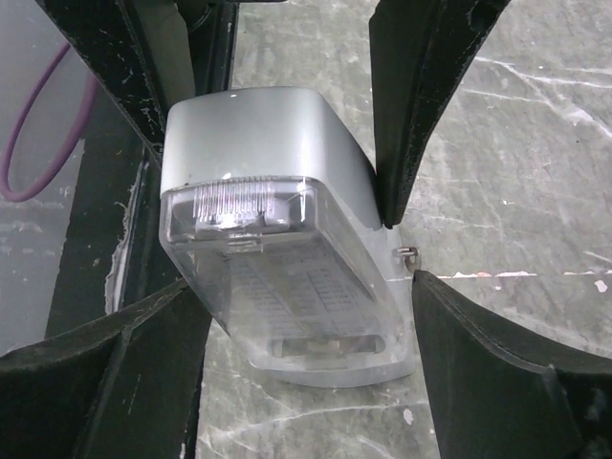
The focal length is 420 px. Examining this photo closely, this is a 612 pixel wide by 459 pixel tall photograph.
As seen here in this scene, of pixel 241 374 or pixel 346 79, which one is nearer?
pixel 241 374

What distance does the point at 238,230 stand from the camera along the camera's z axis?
0.090 m

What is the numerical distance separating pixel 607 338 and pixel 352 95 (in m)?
0.239

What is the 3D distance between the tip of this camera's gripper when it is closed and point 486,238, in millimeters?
166

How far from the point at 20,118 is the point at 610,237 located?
48.0 centimetres

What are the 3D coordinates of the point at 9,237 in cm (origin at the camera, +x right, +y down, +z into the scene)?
(-24.0, 0.7, 34.6)

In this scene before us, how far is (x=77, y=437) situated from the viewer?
7.1 centimetres

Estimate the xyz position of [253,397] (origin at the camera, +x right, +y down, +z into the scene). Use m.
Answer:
(-0.033, 0.108, 0.268)

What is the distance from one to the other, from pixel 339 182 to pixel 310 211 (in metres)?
0.015

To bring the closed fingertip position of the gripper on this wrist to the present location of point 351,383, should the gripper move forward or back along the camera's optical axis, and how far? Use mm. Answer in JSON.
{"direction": "forward", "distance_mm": 98}

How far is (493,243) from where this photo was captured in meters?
0.265

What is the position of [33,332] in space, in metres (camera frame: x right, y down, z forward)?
(-0.200, 0.076, 0.314)

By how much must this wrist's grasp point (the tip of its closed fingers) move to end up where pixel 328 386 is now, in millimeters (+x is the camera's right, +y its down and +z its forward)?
(12, 79, 106)

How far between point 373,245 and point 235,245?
47 mm

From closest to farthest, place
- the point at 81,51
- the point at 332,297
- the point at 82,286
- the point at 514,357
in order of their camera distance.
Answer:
the point at 514,357, the point at 81,51, the point at 332,297, the point at 82,286

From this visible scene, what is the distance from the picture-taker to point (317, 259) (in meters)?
0.099

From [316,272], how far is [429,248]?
0.187 m

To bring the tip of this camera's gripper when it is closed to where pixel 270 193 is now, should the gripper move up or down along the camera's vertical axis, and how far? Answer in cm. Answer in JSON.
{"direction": "up", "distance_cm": 2.6}

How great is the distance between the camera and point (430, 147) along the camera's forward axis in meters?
0.296

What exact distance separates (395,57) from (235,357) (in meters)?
0.223

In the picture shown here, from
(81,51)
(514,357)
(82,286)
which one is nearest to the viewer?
(514,357)

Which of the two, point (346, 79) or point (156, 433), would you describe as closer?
point (156, 433)

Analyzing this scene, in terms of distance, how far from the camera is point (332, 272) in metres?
0.105

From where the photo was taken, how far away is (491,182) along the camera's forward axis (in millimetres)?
278

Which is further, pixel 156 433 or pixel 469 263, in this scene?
pixel 469 263

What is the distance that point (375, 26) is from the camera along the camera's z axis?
5.15 inches

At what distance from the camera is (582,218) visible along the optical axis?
0.847 ft
